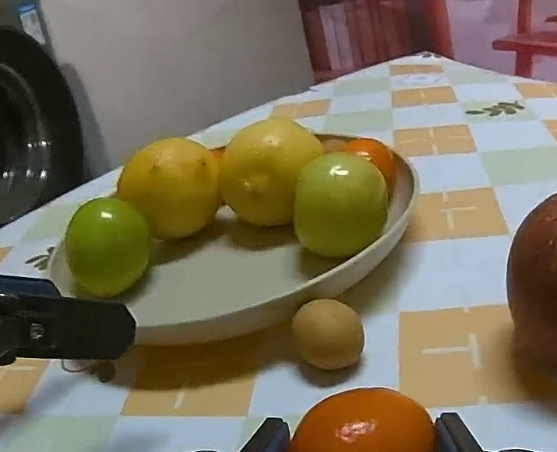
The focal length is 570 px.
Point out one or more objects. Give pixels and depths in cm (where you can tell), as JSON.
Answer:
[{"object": "small yellow fruit", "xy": [328, 335], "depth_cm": 20.2}, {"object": "beige plate", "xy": [247, 293]}]

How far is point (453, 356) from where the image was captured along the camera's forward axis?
20.3 centimetres

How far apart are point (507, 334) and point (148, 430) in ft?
0.466

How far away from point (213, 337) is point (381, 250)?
77mm

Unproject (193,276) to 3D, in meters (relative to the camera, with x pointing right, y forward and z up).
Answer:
(-0.043, 0.290, -0.025)

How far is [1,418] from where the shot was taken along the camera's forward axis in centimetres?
23.4

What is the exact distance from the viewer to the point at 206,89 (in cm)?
125.8

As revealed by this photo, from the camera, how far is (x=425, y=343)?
214mm

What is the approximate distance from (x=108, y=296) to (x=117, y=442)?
0.324 ft

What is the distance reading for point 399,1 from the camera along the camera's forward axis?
31.10 inches

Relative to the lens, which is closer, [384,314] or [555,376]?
[555,376]

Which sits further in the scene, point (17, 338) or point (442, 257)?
point (442, 257)

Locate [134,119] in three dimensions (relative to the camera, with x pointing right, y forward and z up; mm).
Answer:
(-341, 1329, 253)

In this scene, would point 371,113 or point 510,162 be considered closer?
point 510,162

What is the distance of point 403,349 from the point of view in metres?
0.213

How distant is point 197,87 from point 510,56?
696 millimetres

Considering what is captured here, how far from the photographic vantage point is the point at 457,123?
417mm

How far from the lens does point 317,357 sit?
0.205 m
